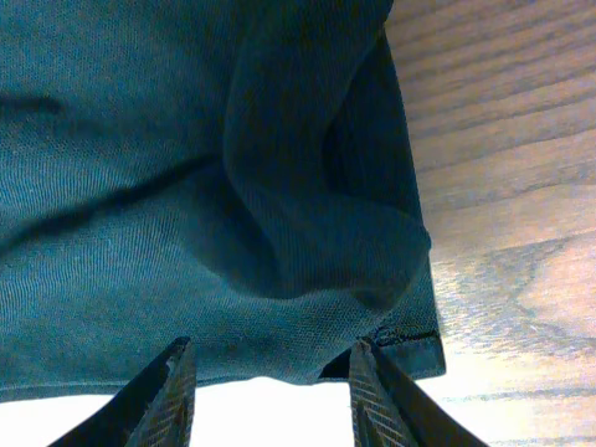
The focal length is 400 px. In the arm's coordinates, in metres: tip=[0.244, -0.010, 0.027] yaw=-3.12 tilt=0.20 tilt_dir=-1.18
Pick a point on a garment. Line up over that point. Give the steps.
Garment: pixel (148, 188)
Spot straight below the gripper: (280, 311)
Offset right in the image ≈ -0.041 m
Offset up in the image ≈ 0.037 m
Image right, in the arm's axes = (cos(yaw), sin(yaw)) = (cos(-3.12), sin(-3.12)) = (-1.000, -0.022)
Image up, in the arm's axes = (-sin(yaw), cos(yaw)) = (0.022, -1.000)
Move = offset right * image right + offset up * image up = -0.041 * (-1.000, -0.022) + 0.037 * (0.022, -1.000) = (0.042, -0.036) m
New position = tip + move = (0.244, -0.010) + (0.042, -0.036) = (0.286, -0.046) m
Length of the move = sqrt(0.042^2 + (-0.036)^2) = 0.055 m
Lined up already (within 0.02 m)? 0.055 >= 0.02, so no
